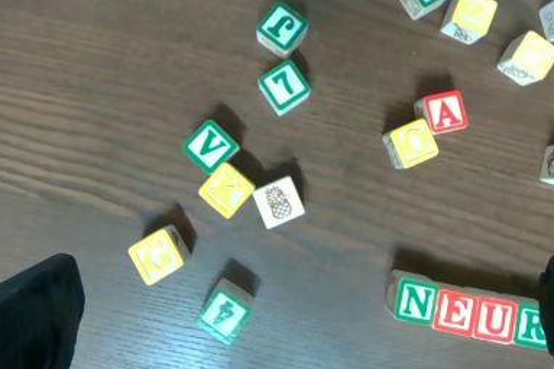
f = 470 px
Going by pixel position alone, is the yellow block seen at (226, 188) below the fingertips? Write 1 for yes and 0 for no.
0
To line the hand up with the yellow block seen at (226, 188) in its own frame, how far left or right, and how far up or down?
2.3 inches left, then 5.0 inches down
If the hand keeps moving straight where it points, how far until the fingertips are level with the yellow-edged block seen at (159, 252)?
7.4 inches
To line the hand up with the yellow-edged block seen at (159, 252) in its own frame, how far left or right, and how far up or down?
4.1 inches left, then 6.4 inches down
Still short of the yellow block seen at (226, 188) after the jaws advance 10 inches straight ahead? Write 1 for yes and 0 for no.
0
